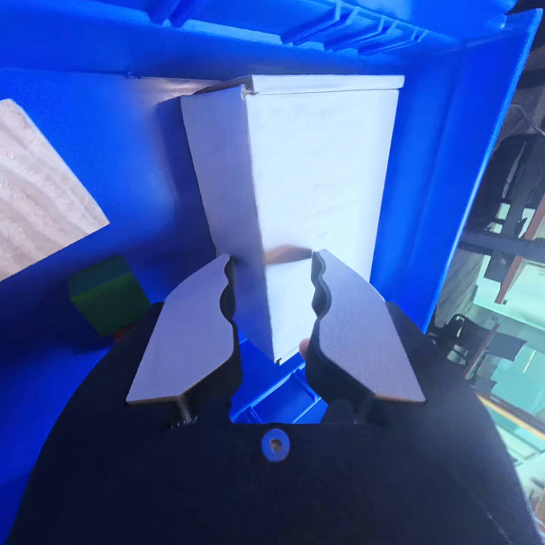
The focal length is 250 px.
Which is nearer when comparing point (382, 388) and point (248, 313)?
point (382, 388)

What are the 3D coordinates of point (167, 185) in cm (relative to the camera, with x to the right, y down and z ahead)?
(-5.7, -4.7, 13.4)

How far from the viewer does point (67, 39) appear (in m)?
0.073

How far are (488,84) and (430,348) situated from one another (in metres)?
0.135

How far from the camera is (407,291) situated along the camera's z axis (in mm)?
192

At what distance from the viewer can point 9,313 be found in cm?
11.4

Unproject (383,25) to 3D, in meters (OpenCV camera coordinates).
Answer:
(0.040, -0.089, 0.089)

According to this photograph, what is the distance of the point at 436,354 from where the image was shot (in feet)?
0.236

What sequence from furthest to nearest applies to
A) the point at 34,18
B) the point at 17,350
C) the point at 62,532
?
the point at 17,350 → the point at 34,18 → the point at 62,532

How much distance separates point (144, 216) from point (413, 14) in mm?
140

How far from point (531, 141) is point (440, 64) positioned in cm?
204.3

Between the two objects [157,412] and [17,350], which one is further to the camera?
[17,350]

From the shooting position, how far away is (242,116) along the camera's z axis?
93 mm

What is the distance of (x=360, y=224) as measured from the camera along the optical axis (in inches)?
6.49

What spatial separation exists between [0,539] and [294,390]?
0.544ft

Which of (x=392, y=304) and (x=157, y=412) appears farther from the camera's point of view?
(x=392, y=304)

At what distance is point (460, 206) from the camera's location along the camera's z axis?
146mm

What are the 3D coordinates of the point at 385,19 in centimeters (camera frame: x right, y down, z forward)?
(3.9, -8.7, 8.5)

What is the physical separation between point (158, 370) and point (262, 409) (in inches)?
4.91

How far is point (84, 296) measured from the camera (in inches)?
4.17

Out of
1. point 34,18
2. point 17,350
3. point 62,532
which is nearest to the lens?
point 62,532

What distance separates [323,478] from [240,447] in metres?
0.017

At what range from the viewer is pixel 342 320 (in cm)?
8.4
